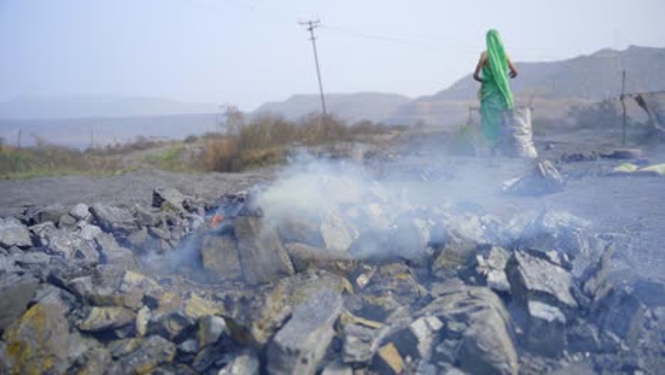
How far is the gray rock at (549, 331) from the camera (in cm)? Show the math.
Endpoints: (545, 303), (546, 356)
Real size ≈ 37.8 cm
Apparent size = √((546 − 545)² + (356 − 303)²) = 53 px
Focal length ≈ 470 px
Depth = focal length × real size ÷ apparent size = 470 × 37.8 ÷ 53 = 335.2 cm
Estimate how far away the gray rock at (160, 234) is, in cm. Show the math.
Endpoints: (148, 230), (170, 236)
Real size ≈ 29.4 cm
Apparent size = √((170 − 148)² + (236 − 230)²) = 23 px
Depth = focal length × real size ÷ apparent size = 470 × 29.4 ÷ 23 = 600.8 cm
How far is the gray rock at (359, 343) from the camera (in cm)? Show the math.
Endpoints: (342, 330), (381, 330)
Real size ≈ 26.8 cm
Apparent size = 381 − 342 = 39 px
Depth = focal length × real size ÷ apparent size = 470 × 26.8 ÷ 39 = 323.0 cm
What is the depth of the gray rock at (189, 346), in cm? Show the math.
Endpoints: (177, 346), (198, 345)
Real size ≈ 15.3 cm
Apparent size = √((198 − 177)² + (346 − 345)²) = 21 px
Depth = focal length × real size ÷ apparent size = 470 × 15.3 ÷ 21 = 342.4 cm
